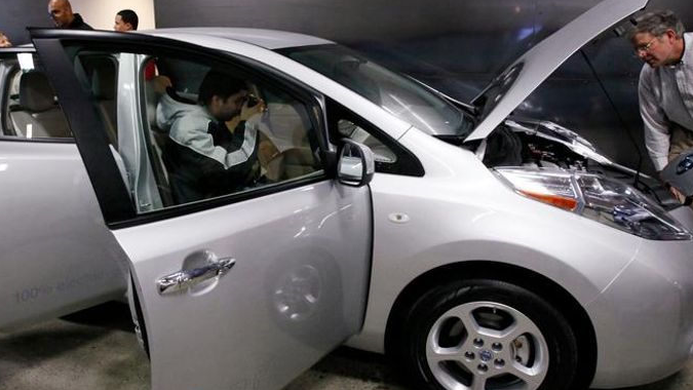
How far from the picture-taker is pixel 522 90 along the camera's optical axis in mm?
2062

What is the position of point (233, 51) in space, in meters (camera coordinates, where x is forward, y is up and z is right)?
(2.26, 0.57, -0.45)

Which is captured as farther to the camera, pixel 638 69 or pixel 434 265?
pixel 638 69

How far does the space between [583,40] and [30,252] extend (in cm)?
218

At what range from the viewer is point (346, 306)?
2121mm

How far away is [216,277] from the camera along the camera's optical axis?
5.05 ft

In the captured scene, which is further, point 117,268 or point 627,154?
point 627,154

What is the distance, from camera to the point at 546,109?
14.4 feet

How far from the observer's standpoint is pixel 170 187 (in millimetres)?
1665

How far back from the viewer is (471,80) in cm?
453

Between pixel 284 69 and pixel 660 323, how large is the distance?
1.57 meters

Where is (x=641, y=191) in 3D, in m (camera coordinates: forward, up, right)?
(2.45, 0.01, 1.17)

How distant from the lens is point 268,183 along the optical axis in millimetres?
1849

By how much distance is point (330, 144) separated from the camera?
6.62ft

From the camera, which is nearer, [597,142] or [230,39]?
[230,39]

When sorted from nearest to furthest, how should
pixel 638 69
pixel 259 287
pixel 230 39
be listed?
pixel 259 287, pixel 230 39, pixel 638 69

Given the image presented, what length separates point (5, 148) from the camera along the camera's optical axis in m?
2.16

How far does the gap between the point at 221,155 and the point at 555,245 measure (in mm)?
1134

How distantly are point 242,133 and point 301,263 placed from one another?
1.57 feet

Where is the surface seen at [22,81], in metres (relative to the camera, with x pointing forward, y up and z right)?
(2.54, 0.53, -1.50)

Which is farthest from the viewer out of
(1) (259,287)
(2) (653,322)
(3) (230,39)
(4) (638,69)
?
(4) (638,69)

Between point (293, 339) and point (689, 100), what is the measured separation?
2533 millimetres

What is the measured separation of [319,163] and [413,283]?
22.9 inches
